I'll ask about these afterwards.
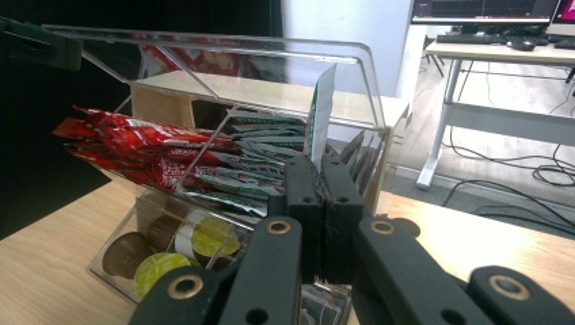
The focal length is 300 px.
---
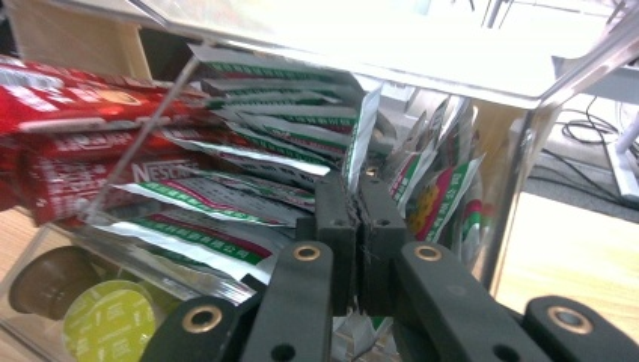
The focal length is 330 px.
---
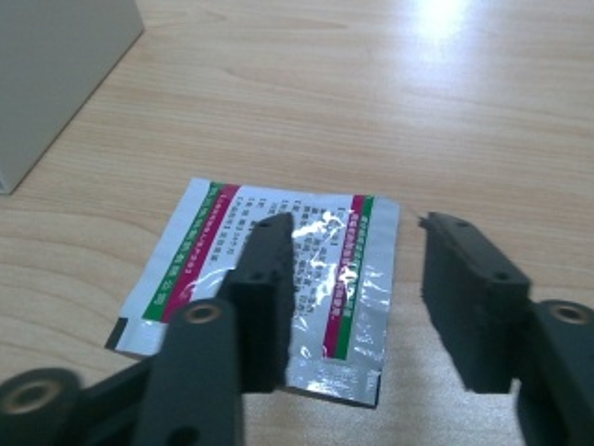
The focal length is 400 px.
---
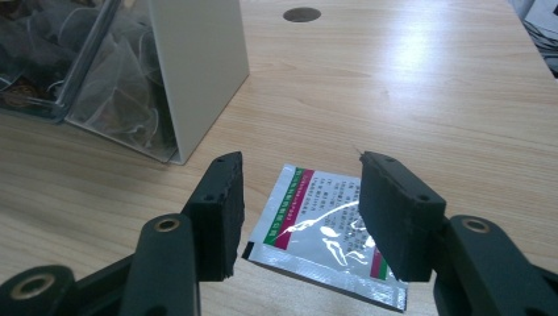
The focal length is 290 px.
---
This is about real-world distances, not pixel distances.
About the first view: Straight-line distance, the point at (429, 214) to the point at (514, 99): 275 centimetres.
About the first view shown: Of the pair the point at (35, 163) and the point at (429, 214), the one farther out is the point at (35, 163).
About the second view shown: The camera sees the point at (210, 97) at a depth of 15 centimetres.
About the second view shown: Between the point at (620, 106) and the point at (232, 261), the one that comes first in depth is the point at (232, 261).
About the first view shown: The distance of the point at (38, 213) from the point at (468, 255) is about 109 centimetres.
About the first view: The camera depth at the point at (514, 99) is 253 centimetres.
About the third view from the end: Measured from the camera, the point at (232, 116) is 15 centimetres away.
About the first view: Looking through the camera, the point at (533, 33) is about 137 centimetres away.
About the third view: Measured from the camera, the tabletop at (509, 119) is 18 centimetres away.
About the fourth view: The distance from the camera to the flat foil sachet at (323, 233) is 16 centimetres.
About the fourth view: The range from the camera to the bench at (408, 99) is 24 centimetres.
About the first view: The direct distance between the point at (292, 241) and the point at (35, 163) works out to 106 centimetres.
